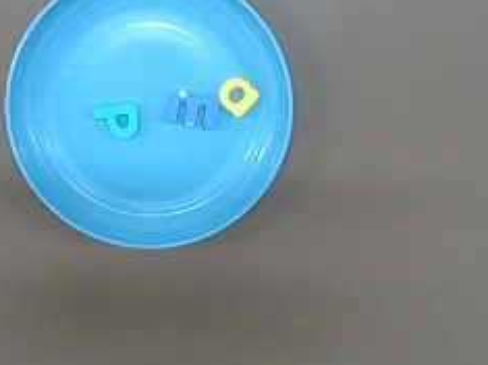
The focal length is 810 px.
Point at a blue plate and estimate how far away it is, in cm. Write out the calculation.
Pixel: (148, 79)
Edge pixels: (7, 106), (291, 106)
Size in the image = 291 - 7 = 284 px
Physical size ≈ 19.6 cm
Depth = focal length · physical size / size in the image = 810 · 19.6 / 284 = 55.9 cm
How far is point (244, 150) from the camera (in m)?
0.570
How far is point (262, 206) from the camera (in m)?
0.588
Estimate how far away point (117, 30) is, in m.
0.563
